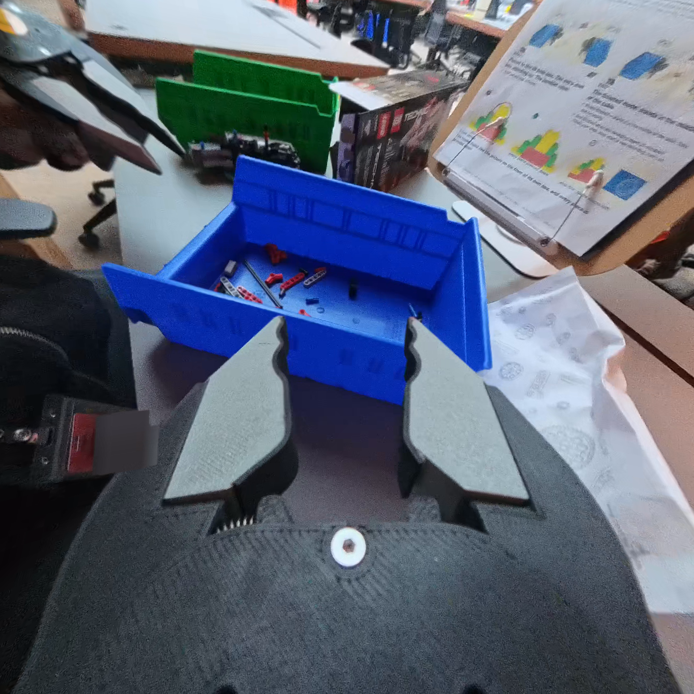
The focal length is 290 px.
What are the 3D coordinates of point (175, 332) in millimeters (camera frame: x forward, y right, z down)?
(264, -156, -13)

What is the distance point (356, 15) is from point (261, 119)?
395.6cm

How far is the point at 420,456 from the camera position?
69 mm

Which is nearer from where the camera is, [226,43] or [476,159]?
[476,159]

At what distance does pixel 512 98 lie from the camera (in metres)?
0.408

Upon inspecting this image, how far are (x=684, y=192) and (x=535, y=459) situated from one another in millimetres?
431

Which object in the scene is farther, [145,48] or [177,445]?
[145,48]

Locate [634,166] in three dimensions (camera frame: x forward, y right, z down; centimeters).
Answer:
(32.8, 32.4, -20.4)

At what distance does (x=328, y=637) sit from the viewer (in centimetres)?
4.0

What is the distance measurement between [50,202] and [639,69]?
2.154 m

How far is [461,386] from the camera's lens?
0.091m

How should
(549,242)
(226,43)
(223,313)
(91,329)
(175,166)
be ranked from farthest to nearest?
(226,43)
(175,166)
(549,242)
(91,329)
(223,313)

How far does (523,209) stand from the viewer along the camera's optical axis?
15.53 inches

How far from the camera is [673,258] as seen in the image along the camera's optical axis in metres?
1.640

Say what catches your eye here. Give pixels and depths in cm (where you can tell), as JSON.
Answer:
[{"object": "clear plastic bag", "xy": [563, 413]}, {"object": "stand", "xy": [563, 124], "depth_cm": 37.0}, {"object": "green bin", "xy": [255, 108], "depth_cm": 47.0}]

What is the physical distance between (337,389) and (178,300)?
154 mm

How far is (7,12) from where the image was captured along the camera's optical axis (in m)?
0.247

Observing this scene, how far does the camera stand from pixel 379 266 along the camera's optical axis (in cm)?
38.6
